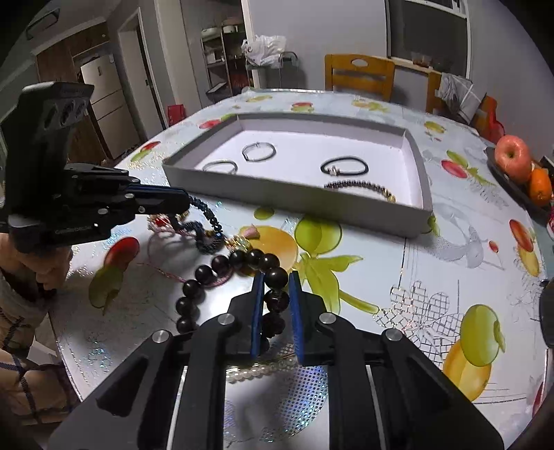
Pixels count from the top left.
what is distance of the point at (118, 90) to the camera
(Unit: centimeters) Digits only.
206.8

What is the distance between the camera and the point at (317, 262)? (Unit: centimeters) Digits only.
16.2

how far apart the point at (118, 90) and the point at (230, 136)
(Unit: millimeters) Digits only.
3458

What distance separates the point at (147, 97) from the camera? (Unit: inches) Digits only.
95.3

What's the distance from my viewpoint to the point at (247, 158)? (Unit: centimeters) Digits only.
28.1

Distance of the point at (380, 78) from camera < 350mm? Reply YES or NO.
NO

